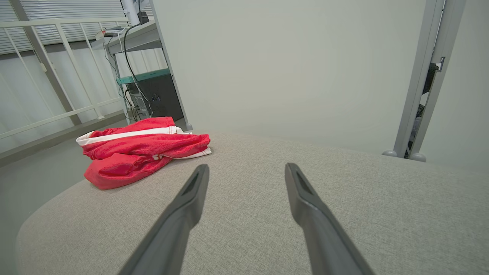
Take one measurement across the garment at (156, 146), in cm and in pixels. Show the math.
True span ≈ 23.4 cm
Edge pixels: (92, 162), (208, 135)
Span in pixels = sqrt((208 - 92)^2 + (162 - 135)^2) = 119 px
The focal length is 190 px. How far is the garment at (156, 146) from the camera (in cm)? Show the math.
Distance from the camera = focal length * true span / span in pixels = 190 * 23.4 / 119 = 37.4 cm
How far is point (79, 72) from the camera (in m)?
2.052
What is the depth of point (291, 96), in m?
0.671
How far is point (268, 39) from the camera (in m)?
0.624
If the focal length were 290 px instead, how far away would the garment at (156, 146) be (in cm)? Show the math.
Distance from the camera = focal length * true span / span in pixels = 290 * 23.4 / 119 = 57.0 cm
